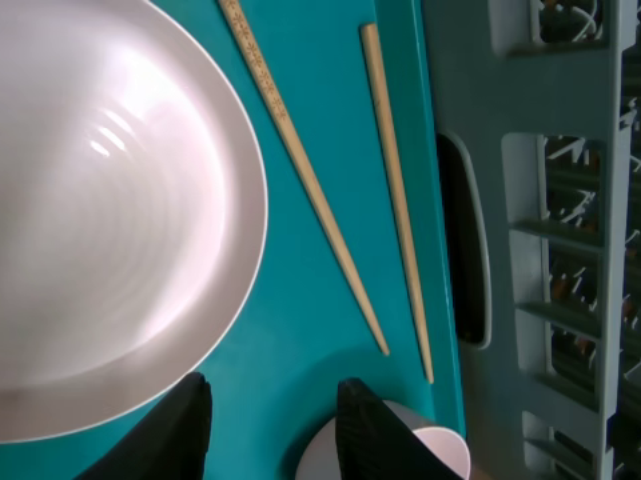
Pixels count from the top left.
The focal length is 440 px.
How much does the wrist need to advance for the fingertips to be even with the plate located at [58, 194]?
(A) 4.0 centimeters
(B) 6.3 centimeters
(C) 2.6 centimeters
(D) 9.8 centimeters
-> (D) 9.8 centimeters
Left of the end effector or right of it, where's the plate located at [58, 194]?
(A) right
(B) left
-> (B) left
